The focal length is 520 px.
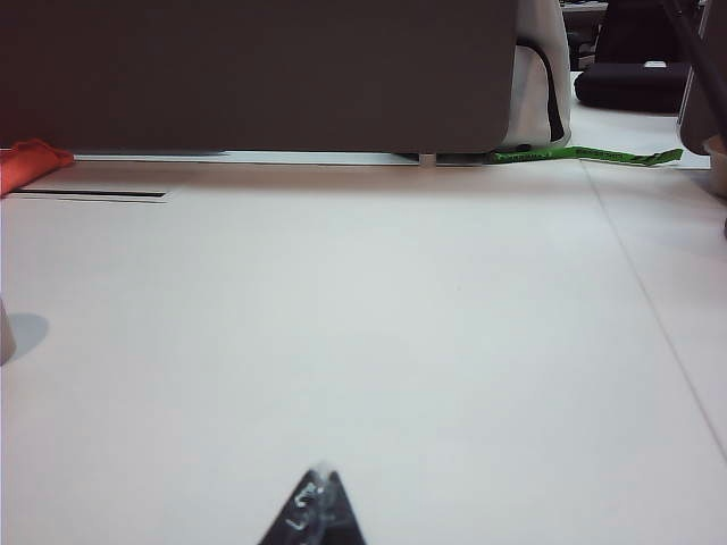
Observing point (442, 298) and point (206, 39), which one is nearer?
point (442, 298)

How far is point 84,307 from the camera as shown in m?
0.43

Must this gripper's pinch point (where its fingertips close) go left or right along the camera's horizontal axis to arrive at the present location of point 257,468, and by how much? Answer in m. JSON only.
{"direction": "left", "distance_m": 0.052}

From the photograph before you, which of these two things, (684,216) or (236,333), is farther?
(684,216)

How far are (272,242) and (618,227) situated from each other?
348 millimetres

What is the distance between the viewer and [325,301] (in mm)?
422

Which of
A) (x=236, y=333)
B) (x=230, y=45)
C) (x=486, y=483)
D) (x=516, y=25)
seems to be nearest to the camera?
(x=486, y=483)

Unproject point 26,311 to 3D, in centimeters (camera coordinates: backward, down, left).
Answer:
(-42.9, 3.4, 28.4)

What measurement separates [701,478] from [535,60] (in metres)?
0.57

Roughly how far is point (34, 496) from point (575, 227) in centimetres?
48.6

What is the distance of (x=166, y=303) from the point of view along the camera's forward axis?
1.415 ft

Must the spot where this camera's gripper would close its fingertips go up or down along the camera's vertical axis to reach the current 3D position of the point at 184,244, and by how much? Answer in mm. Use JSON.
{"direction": "up", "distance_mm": 64}

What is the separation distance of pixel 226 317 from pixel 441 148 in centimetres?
40.0

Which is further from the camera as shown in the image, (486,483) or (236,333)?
(236,333)

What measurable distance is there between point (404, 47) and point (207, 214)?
30.9 centimetres

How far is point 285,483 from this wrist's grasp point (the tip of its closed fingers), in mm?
193

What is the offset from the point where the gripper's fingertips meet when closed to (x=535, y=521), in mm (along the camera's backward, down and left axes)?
(-150, 82, -87)

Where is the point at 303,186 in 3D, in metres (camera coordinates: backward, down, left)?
(-0.665, -0.108, 0.085)

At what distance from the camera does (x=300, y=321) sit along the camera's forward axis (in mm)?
399

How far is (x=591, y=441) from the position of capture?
0.29m

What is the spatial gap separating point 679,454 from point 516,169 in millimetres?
468

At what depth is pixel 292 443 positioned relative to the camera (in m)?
0.29

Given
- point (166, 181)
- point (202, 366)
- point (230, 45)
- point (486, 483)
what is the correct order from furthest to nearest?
point (166, 181) > point (230, 45) > point (202, 366) > point (486, 483)

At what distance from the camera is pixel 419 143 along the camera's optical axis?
688 mm

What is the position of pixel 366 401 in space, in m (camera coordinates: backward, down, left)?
(-0.320, 0.081, 0.002)

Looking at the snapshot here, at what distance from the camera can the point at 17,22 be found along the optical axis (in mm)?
692

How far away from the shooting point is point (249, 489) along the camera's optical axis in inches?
10.56
